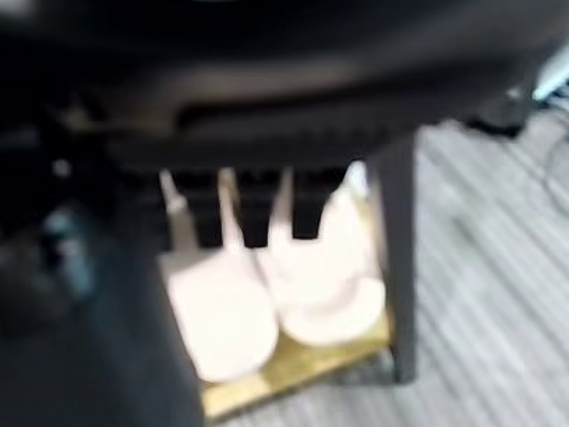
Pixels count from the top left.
<question>Pixel column 444, row 267 is how far from pixel column 421, row 406, in centimetres?</question>
<answer>~21 centimetres</answer>
<question>Estimate how far from the lens pixel column 497, row 62 is. In centimetres, please.</question>
<answer>It's 5 centimetres away.</answer>
<question>Checking: how far is pixel column 247, row 205 from my camera right now, in centimetres?</question>
<answer>The camera is 11 centimetres from pixel column 247, row 205.</answer>
<question>What distance is there between pixel column 137, row 350 and pixel column 462, row 268, in centimetres?</question>
<answer>Approximately 63 centimetres.</answer>
<question>Depth reading at pixel column 462, row 268, in centimetres?</question>
<answer>The camera is 63 centimetres from pixel column 462, row 268.</answer>
